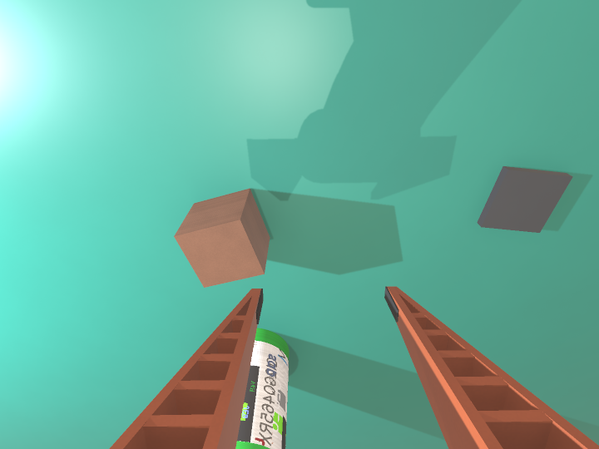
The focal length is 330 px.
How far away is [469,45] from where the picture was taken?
189 millimetres

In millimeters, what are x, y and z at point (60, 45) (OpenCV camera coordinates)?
(-140, -105, 191)

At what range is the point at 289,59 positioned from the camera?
194 mm

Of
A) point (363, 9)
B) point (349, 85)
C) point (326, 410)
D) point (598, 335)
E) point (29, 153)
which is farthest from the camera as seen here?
point (326, 410)

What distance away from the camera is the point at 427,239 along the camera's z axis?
0.261 metres

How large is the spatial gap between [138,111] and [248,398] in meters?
0.224

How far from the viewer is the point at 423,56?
7.58 inches

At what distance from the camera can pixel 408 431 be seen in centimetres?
41.4

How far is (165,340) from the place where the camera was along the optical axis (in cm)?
32.6

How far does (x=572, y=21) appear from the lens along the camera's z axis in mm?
183

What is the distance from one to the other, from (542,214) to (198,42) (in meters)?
0.263

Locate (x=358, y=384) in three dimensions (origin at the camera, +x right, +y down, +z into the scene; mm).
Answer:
(65, 178, 363)

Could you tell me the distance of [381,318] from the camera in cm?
30.8

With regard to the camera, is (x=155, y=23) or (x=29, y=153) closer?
(x=155, y=23)

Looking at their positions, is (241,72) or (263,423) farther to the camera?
(263,423)

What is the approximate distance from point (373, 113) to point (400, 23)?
5.0 centimetres

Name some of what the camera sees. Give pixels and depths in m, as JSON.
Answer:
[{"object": "bottle", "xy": [265, 395], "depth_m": 0.263}, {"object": "cube", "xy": [225, 239], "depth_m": 0.207}, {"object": "tile", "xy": [523, 199], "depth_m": 0.234}]

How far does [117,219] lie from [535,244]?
1.087ft
